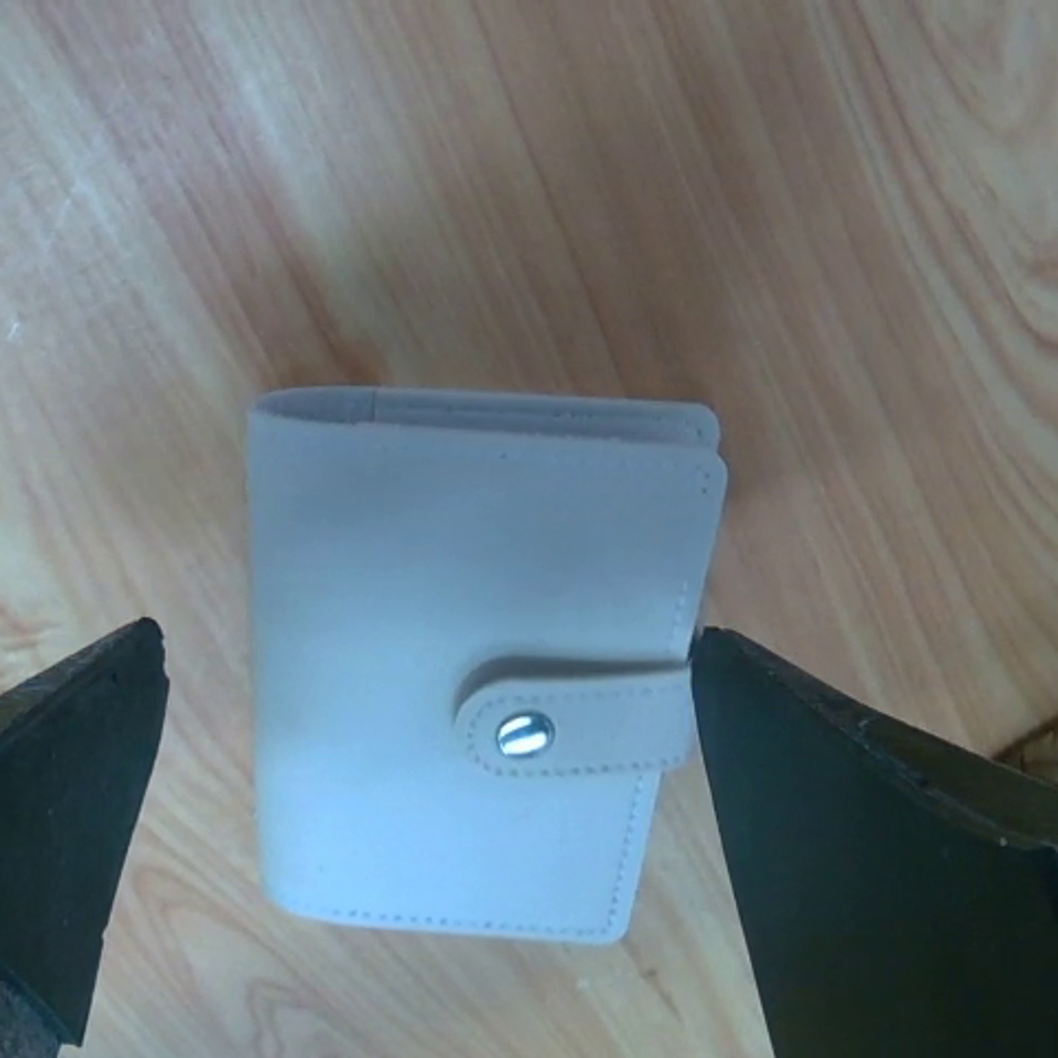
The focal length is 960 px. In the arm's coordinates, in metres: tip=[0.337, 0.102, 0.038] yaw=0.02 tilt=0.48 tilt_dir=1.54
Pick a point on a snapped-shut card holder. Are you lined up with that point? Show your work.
Snapped-shut card holder: pixel (486, 523)
Going straight down, the gripper lands at: (425, 622)
Offset right in the picture: about 0.009 m
Offset up in the picture: about 0.018 m
Picture right, in the arm's axes = (cos(yaw), sin(yaw)) = (cos(0.02), sin(0.02)) = (1.000, 0.020)
Picture up, in the arm's axes = (-sin(yaw), cos(yaw)) = (-0.020, 1.000)
Move = offset right * picture right + offset up * picture up = 0.009 * (1.000, 0.020) + 0.018 * (-0.020, 1.000) = (0.009, 0.018) m
Goal = tip + move = (0.337, 0.102) + (0.009, 0.018) = (0.346, 0.120) m
Length of the move = sqrt(0.009^2 + 0.018^2) = 0.02012 m
Lined up (within 0.02 m)? 0.02012 >= 0.02, so no
